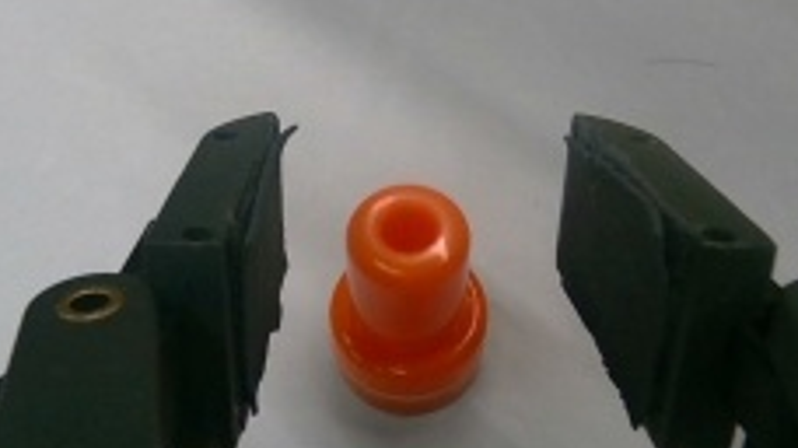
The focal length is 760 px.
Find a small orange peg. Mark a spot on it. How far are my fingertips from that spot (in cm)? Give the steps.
Where the fingertips would meet: pixel (422, 201), depth ≈ 11.2 cm
Small orange peg: pixel (407, 313), depth ≈ 10.2 cm
Ahead = object depth - fingertip depth = 10.2 - 11.2 = -1.0 cm
Right of the fingertips ≈ -0.3 cm
Down from the fingertips ≈ 1.4 cm
Straight-line distance = √(ahead² + right² + down²) = √((-1.0)² + (-0.3)² + 1.4²) = 1.7 cm
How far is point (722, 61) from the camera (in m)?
0.18
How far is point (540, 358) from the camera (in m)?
0.13
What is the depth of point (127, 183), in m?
0.17
